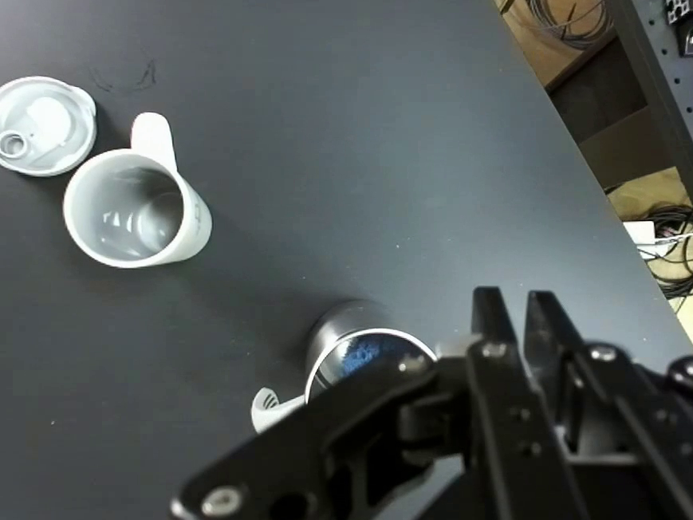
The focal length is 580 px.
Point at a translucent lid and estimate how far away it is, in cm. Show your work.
Pixel: (39, 125)
Opposite edges: (38, 76), (38, 176)
Size in the image = 176 - 76 = 100 px
Real size ≈ 9.0 cm
Distance from the camera = focal length × real size / size in the image = 580 × 9.0 / 100 = 52.2 cm
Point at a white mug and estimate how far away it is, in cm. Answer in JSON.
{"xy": [137, 206], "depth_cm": 52.0}
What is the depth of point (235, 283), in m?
0.552
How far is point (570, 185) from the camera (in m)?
0.599
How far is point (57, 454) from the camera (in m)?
0.530
